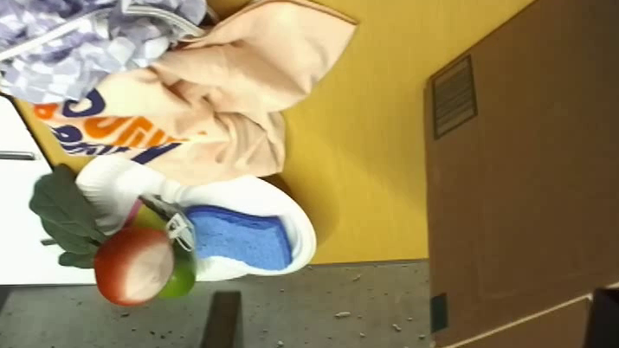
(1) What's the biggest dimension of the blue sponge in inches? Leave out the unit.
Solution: 4.1
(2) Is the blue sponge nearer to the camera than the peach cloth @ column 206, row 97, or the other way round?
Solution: peach cloth
